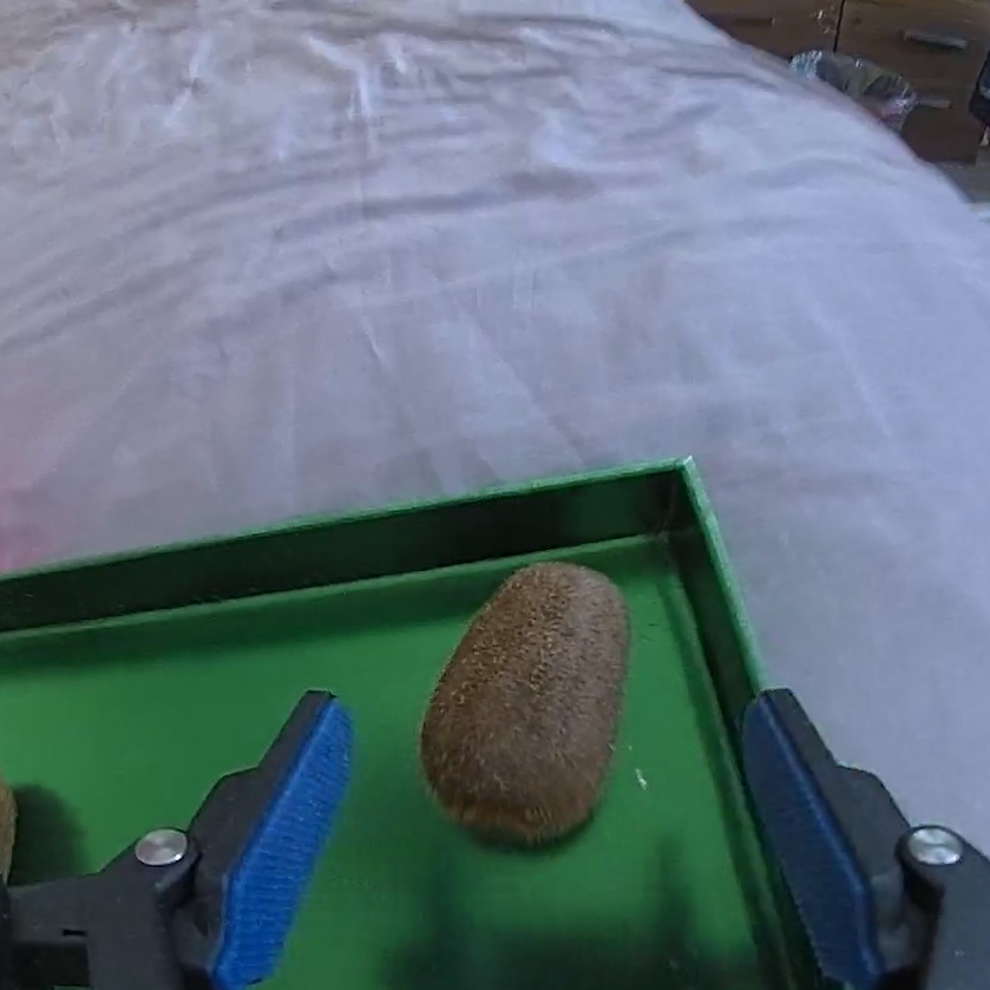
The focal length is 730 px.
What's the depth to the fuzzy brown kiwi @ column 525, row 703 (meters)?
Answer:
The camera is 0.16 meters from the fuzzy brown kiwi @ column 525, row 703.
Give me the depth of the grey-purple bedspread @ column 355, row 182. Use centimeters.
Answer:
Estimated at 35 centimeters.
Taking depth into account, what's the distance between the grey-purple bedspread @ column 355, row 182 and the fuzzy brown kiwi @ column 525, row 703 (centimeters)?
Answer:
~30 centimeters
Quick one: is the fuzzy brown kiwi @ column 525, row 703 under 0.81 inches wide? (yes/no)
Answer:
no
